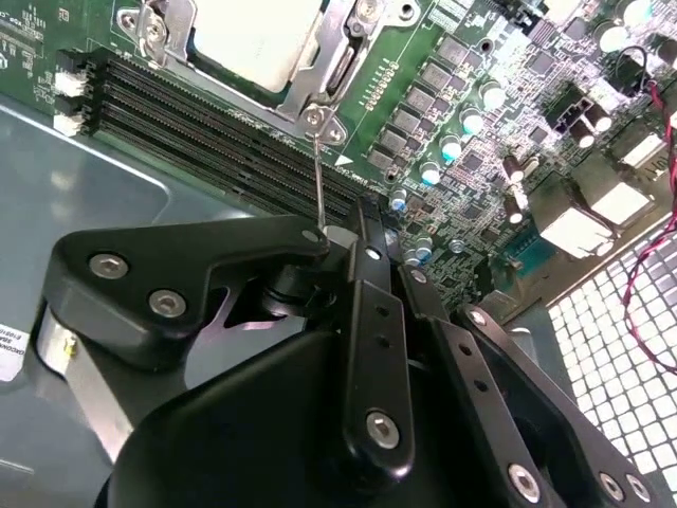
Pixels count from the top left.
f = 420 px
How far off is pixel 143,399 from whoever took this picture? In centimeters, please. 6.5 cm
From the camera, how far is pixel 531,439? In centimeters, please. 9.2 cm
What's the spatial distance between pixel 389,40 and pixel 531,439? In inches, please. 5.5 in
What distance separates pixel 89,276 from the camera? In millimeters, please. 67 mm
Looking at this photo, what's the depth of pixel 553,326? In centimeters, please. 18.0 cm
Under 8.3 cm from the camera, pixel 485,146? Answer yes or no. No
